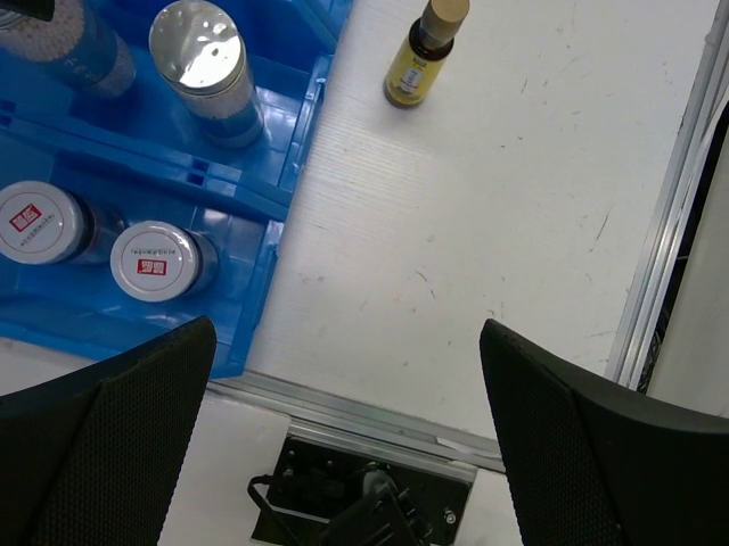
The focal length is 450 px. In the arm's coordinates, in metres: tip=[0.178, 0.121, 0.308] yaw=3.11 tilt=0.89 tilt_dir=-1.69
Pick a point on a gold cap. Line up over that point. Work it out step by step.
Gold cap: pixel (436, 19)
Spot straight below the gripper: (325, 295)
Offset right in the image: about 0.072 m
Offset up in the image: about 0.196 m
Image right, in the arm's axes = (cos(yaw), sin(yaw)) = (cos(3.11), sin(3.11)) = (-1.000, 0.032)
Image up, in the arm's axes = (-sin(yaw), cos(yaw)) = (-0.032, -1.000)
Move = offset right * image right + offset up * image up = 0.072 * (-1.000, 0.032) + 0.196 * (-0.032, -1.000) = (-0.078, -0.194) m
Target = tip + move = (0.178, 0.121) + (-0.078, -0.194) = (0.100, -0.073) m
Distance to move = sqrt((-0.078)^2 + (-0.194)^2) = 0.209 m
Lined up before the move (within 0.02 m)? 0.209 >= 0.02, so no
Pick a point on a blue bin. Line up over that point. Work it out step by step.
Blue bin: pixel (132, 154)
Spot straight below the gripper: (325, 295)
Offset right in the image: about -0.139 m
Offset up in the image: about 0.104 m
Image right, in the arm's axes = (cos(yaw), sin(yaw)) = (cos(3.11), sin(3.11)) = (-1.000, 0.032)
Image up, in the arm's axes = (-sin(yaw), cos(yaw)) = (-0.032, -1.000)
Move = offset right * image right + offset up * image up = -0.139 * (-1.000, 0.032) + 0.104 * (-0.032, -1.000) = (0.136, -0.108) m
Target = tip + move = (0.178, 0.121) + (0.136, -0.108) = (0.314, 0.013) m
Distance to move = sqrt(0.136^2 + (-0.108)^2) = 0.174 m
Lined up before the move (within 0.02 m)? 0.174 >= 0.02, so no
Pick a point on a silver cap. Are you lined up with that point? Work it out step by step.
Silver cap: pixel (196, 44)
Spot straight below the gripper: (325, 295)
Offset right in the image: about -0.086 m
Offset up in the image: about 0.163 m
Image right, in the arm's axes = (cos(yaw), sin(yaw)) = (cos(3.11), sin(3.11)) = (-1.000, 0.032)
Image up, in the arm's axes = (-sin(yaw), cos(yaw)) = (-0.032, -1.000)
Move = offset right * image right + offset up * image up = -0.086 * (-1.000, 0.032) + 0.163 * (-0.032, -1.000) = (0.081, -0.166) m
Target = tip + move = (0.178, 0.121) + (0.081, -0.166) = (0.259, -0.045) m
Distance to move = sqrt(0.081^2 + (-0.166)^2) = 0.185 m
Lined up (within 0.02 m)? 0.185 >= 0.02, so no
